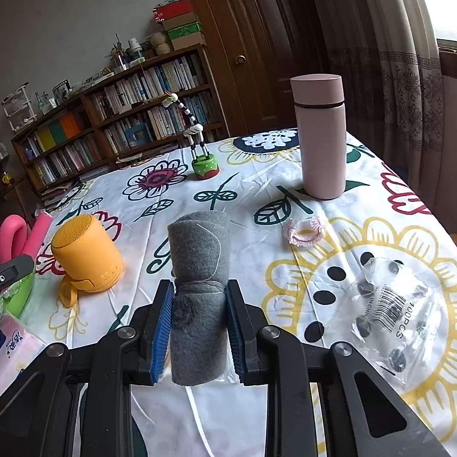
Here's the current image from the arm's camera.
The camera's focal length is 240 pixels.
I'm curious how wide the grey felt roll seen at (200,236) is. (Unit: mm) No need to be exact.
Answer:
Side to side, the width of the grey felt roll seen at (200,236) is about 24 millimeters.
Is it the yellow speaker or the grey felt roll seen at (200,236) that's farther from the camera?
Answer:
Comparing the grey felt roll seen at (200,236) and the yellow speaker, the more distant object is the yellow speaker.
